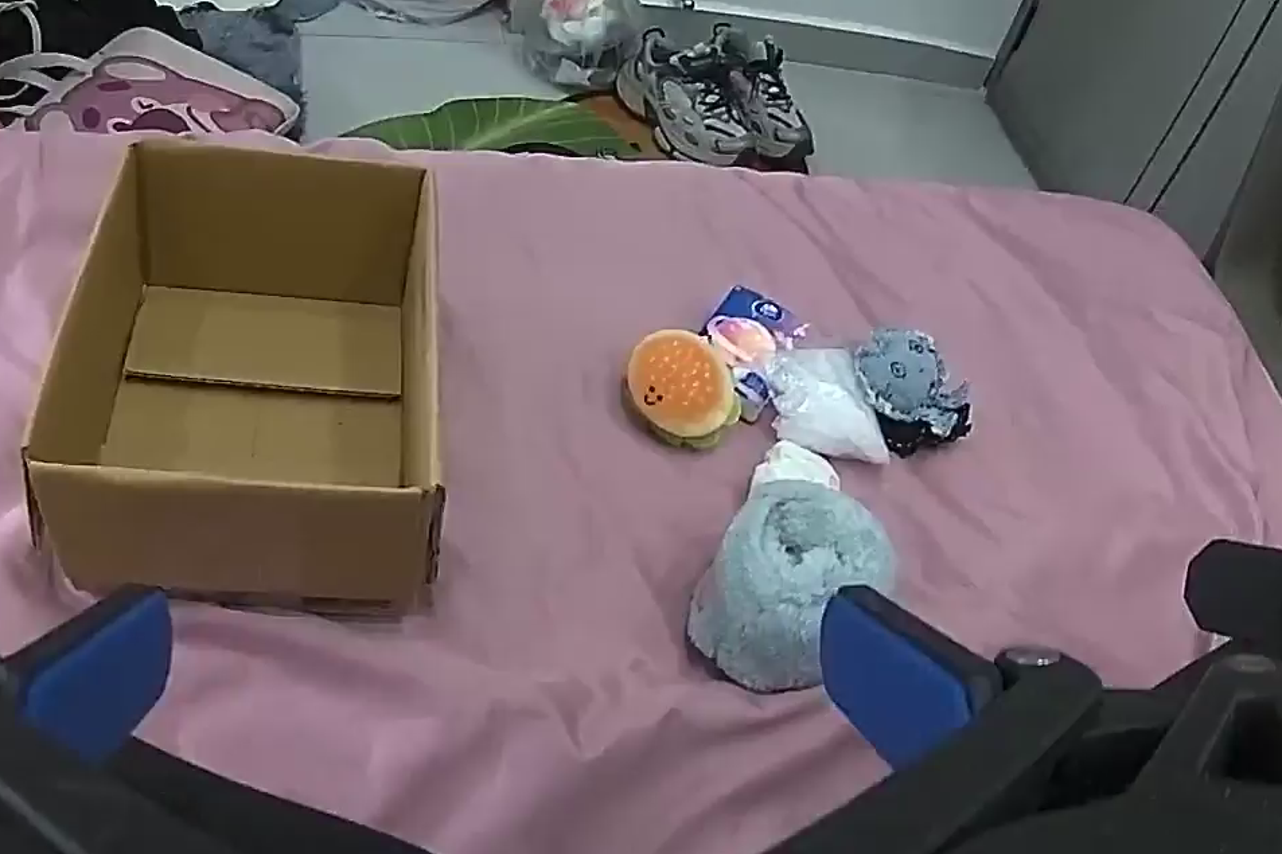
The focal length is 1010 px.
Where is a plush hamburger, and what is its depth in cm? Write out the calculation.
Location: (678, 383)
Edge pixels: (637, 344), (724, 432)
Size in the image = sqrt((724 - 637)**2 + (432 - 344)**2) = 124 px
True size ~ 6.4 cm
Distance = focal length * true size / size in the image = 1010 * 6.4 / 124 = 52.1 cm
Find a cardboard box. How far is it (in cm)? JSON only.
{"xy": [229, 432], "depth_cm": 47.4}
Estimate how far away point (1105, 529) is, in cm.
49.3
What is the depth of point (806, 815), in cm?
38.5
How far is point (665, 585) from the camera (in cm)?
45.5
